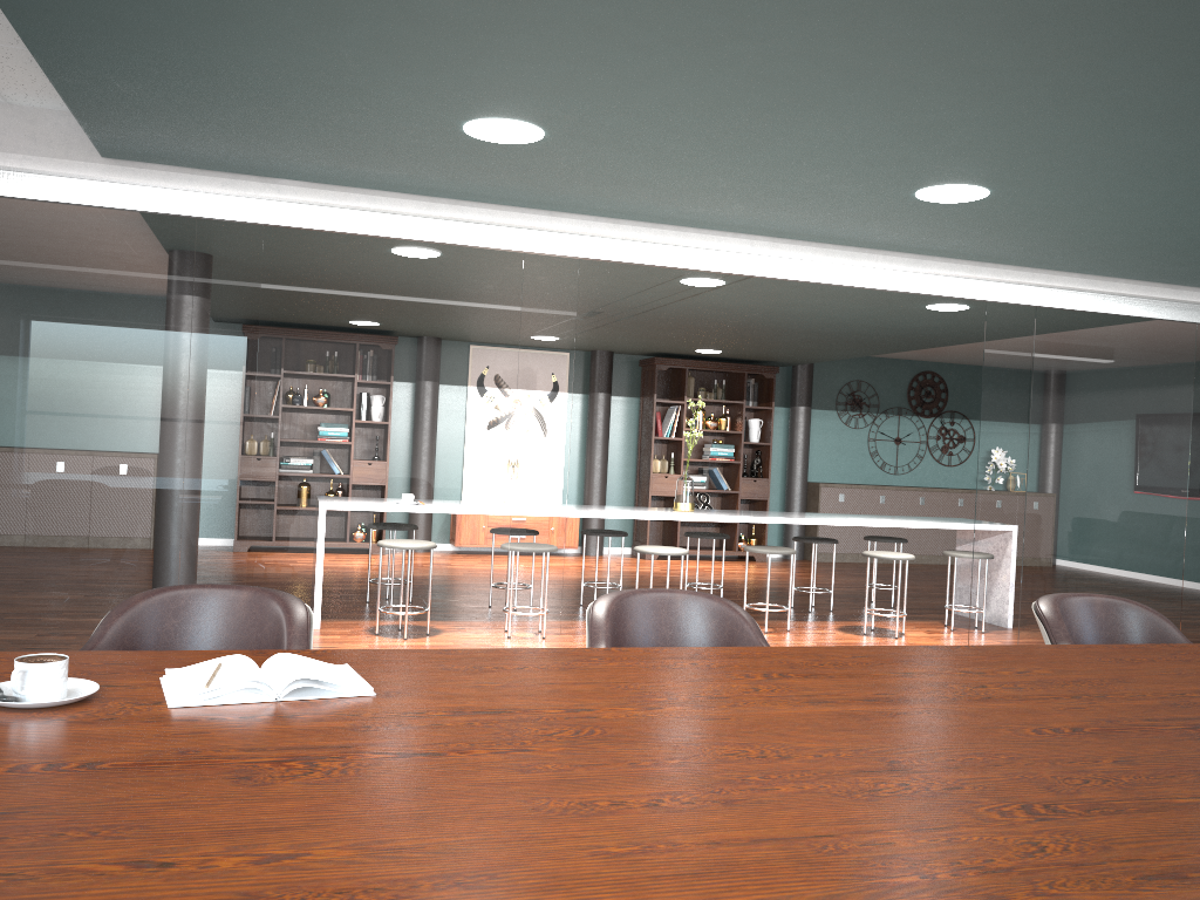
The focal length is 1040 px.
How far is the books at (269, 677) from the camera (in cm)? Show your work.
Endpoints: (160, 684), (356, 672)
Actual size ≈ 29.4 cm
Apparent size = √((356 - 160)² + (684 - 672)²) = 196 px
Depth = focal length · actual size / apparent size = 1040 · 29.4 / 196 = 156.0 cm
